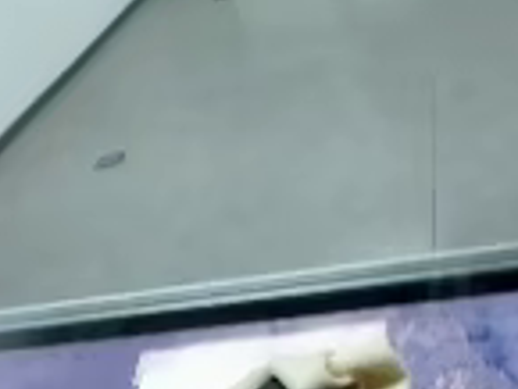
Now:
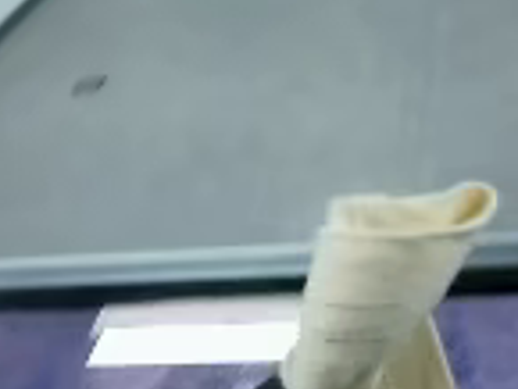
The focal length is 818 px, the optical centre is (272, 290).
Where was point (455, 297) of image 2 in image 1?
[485, 296]
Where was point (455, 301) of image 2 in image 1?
[485, 299]
